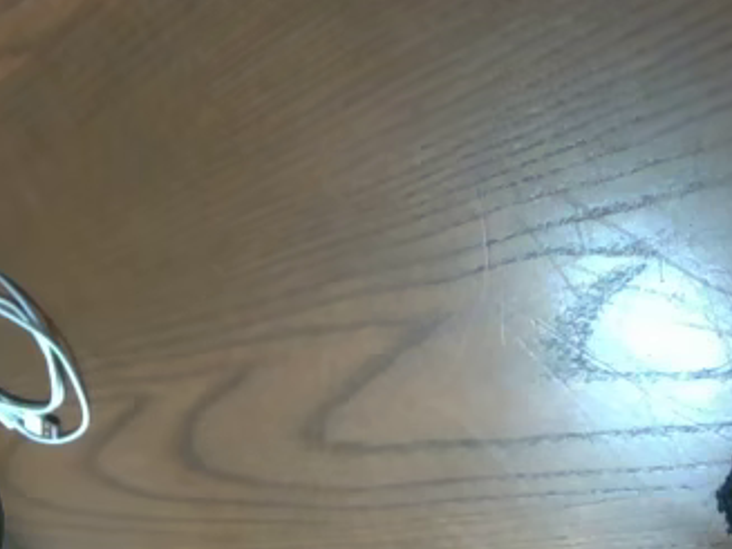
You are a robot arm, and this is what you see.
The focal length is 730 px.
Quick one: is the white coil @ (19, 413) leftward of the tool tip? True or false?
true
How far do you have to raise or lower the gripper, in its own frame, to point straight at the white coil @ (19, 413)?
down 0.221 metres
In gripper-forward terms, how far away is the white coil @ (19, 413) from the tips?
0.313 metres
